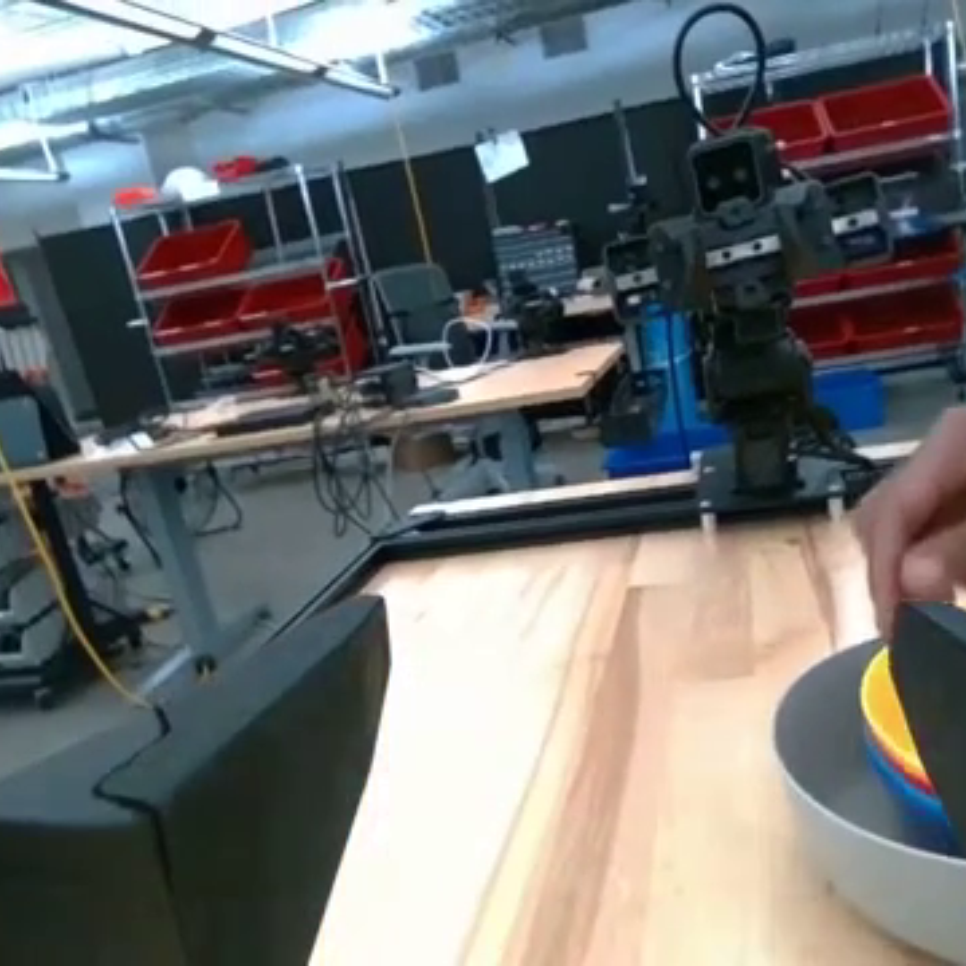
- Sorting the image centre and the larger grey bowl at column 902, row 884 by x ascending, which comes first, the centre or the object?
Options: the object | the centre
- the centre
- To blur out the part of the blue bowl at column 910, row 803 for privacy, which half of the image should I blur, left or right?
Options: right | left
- right
